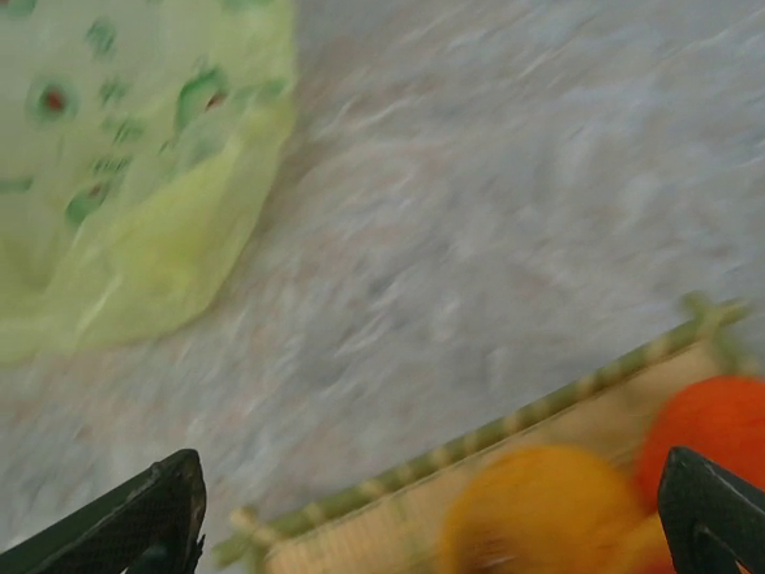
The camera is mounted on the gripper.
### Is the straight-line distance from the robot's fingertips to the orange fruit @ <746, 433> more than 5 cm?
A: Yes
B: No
A

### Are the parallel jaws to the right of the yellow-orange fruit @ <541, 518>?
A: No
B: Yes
A

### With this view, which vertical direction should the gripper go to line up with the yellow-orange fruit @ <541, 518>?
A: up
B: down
B

